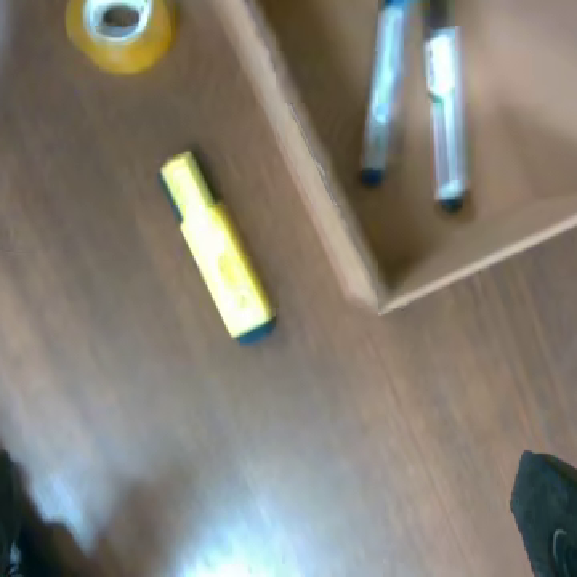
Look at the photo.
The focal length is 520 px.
Scanning the gripper right-to-left across the camera view, does it line up with the yellow tape roll at pixel [121, 29] before or after crossing where it is now?
(a) before (b) after
b

Should I advise someone starting from the yellow tape roll at pixel [121, 29] to search to the right in the image for the yellow highlighter at pixel [217, 249]?
(a) yes (b) no
a

Which side of the photo, bottom or top, should a crop start from so that the yellow highlighter at pixel [217, 249] disappears before the yellow tape roll at pixel [121, 29]?
(a) bottom (b) top
a

